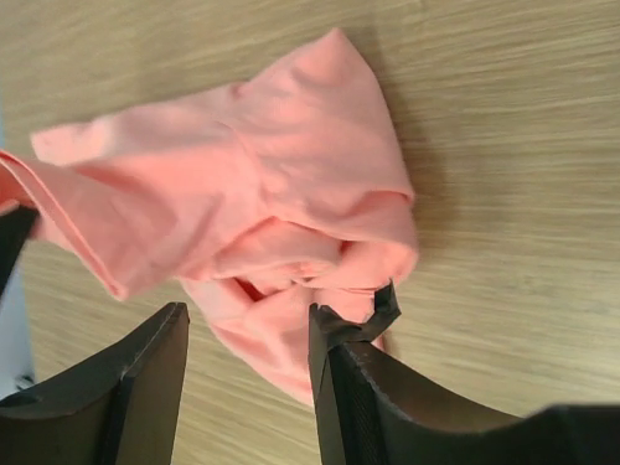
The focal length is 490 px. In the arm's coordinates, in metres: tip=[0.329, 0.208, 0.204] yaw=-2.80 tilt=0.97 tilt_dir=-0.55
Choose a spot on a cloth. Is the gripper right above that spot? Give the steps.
Cloth: at (262, 192)
Going straight down, the gripper lands at: (466, 246)
Gap right in the picture ≈ -0.088 m
Gap up in the picture ≈ 0.030 m
Picture right, in the arm's axes = (cos(yaw), sin(yaw)) = (cos(-2.80), sin(-2.80)) = (-0.942, -0.335)
Picture up, in the arm's axes = (-sin(yaw), cos(yaw)) = (0.335, -0.942)
Move = gap right × picture right + gap up × picture up = -0.088 × (-0.942, -0.335) + 0.030 × (0.335, -0.942) = (0.093, 0.001) m
New position = tip + move = (0.329, 0.208) + (0.093, 0.001) = (0.422, 0.209) m
Length of the move = √(0.093² + 0.001²) = 0.093 m
Lined up (within 0.02 m)? 0.093 ≥ 0.02, so no
